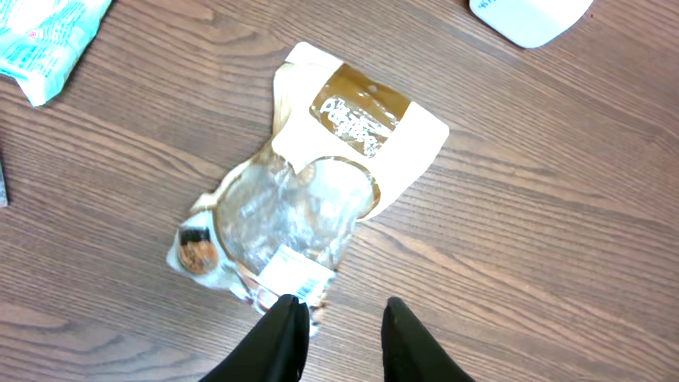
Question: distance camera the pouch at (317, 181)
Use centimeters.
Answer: 28.8

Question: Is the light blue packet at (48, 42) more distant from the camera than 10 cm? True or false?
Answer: true

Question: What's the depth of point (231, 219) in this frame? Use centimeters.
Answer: 28.6

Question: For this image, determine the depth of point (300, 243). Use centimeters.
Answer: 29.2

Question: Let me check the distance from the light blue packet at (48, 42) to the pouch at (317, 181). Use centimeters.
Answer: 22.1

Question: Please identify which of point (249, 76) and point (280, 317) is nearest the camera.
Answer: point (280, 317)

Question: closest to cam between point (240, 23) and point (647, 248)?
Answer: point (240, 23)

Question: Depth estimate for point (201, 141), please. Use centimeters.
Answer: 29.5

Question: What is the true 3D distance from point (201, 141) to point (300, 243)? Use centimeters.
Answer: 12.2

